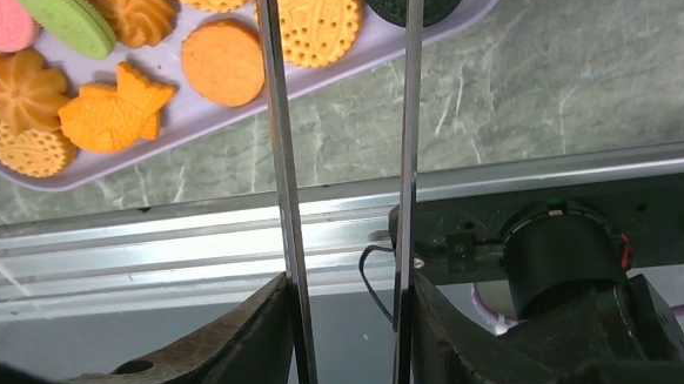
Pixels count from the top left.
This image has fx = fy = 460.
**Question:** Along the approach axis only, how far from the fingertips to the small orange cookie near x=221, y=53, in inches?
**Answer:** Around 5 in forward.

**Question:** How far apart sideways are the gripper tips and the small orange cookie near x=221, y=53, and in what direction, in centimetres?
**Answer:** About 6 cm left.

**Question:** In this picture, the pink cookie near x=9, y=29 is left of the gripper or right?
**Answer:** I'm going with left.

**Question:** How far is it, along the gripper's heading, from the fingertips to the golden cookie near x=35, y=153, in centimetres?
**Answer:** 12 cm along the approach axis.

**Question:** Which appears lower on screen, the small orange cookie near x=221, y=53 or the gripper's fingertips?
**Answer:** The gripper's fingertips are lower in the shot.

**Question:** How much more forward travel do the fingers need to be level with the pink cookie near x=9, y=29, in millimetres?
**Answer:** The pink cookie near x=9, y=29 is 128 mm ahead.

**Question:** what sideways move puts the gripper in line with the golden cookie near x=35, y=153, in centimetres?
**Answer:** From here, 18 cm left.

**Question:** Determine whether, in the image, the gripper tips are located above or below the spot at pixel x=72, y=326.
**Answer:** In the image, the gripper tips are above the spot at pixel x=72, y=326.

